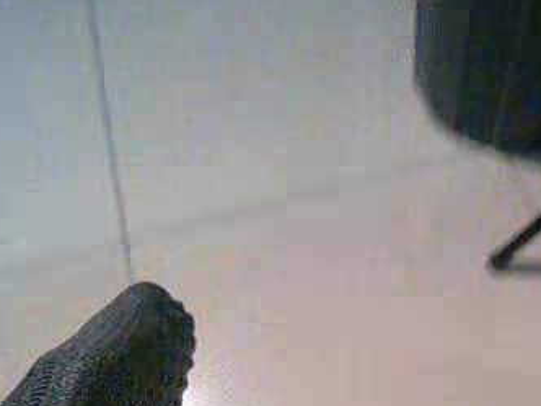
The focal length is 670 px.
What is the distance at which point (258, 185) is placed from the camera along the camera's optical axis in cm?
90.7

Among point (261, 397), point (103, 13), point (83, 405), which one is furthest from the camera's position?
point (103, 13)

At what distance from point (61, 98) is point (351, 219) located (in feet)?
1.512

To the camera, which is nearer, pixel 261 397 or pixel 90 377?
pixel 90 377

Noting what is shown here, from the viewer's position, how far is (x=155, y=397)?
3.50 inches

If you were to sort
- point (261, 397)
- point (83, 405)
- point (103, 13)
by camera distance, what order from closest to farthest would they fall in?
1. point (83, 405)
2. point (261, 397)
3. point (103, 13)

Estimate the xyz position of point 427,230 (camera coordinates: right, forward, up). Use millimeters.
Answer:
(204, 846, -35)

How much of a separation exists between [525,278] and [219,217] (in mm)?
403

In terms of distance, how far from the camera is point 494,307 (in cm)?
78.8

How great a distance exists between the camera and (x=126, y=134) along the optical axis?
968 millimetres

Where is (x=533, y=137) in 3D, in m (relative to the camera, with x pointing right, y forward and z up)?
(0.356, 0.875, 0.089)

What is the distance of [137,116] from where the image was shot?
0.981m

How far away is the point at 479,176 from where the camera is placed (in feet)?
2.863

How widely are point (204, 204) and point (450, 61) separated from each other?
37.6 cm

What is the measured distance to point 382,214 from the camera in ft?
2.840

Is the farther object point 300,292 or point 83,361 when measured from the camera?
point 300,292

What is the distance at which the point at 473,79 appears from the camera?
2.824ft

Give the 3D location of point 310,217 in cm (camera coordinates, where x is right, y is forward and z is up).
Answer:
(5.4, 87.6, -1.9)

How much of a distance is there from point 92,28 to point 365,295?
0.598 m

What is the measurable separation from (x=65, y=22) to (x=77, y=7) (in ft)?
0.107

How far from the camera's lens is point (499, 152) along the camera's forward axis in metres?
0.884

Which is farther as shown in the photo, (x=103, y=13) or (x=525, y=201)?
(x=103, y=13)

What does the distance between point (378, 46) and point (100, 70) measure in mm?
412
